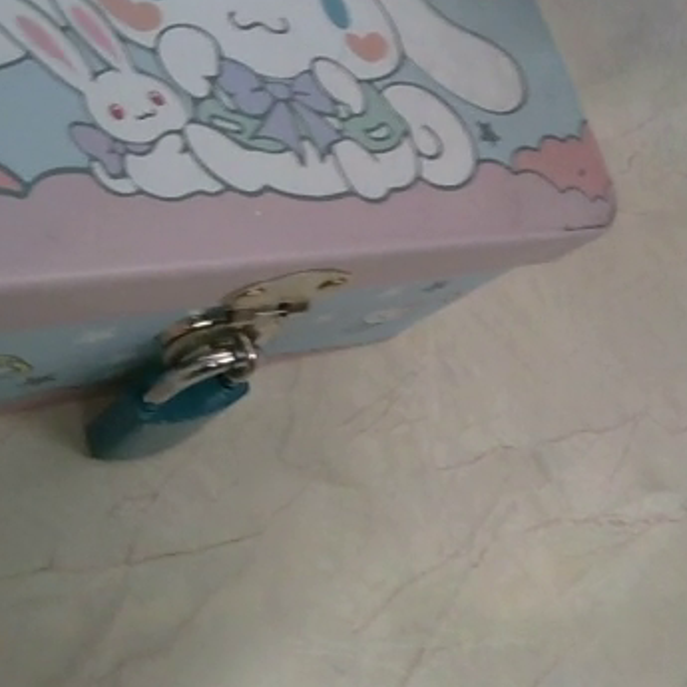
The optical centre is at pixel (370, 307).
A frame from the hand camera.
where's the padlock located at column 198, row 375 relative to the fingertips? xyz in mm, axes x right, y down, z forward
=> (-30, -24, 41)
